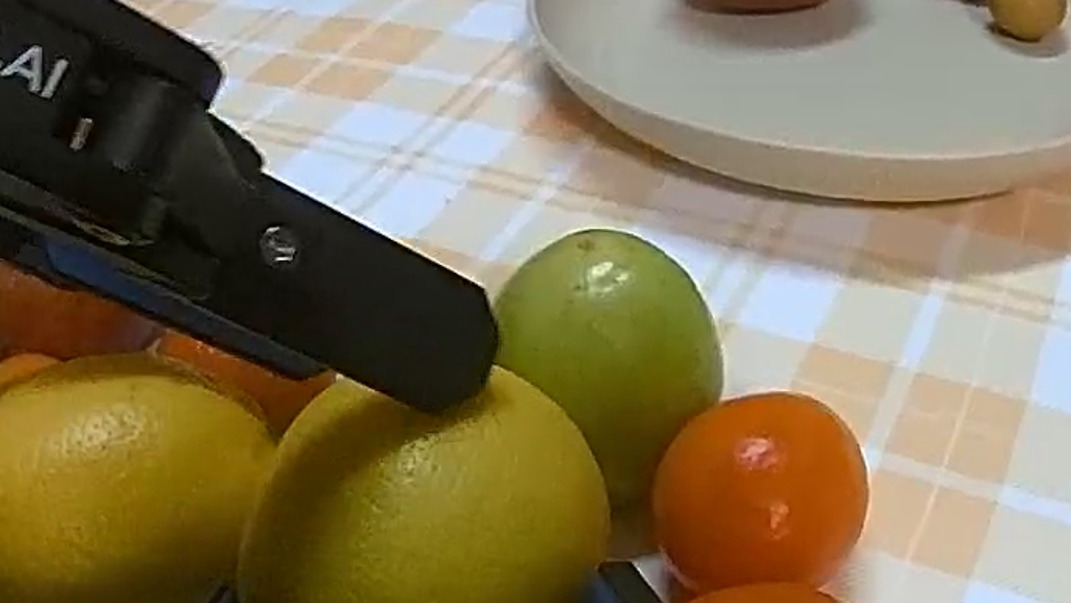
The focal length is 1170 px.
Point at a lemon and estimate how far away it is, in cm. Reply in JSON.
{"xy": [417, 560], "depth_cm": 14.4}
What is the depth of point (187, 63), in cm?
10.5
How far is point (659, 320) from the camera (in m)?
0.20
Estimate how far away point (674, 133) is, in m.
0.28
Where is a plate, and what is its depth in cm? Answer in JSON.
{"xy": [884, 95], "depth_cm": 30.5}
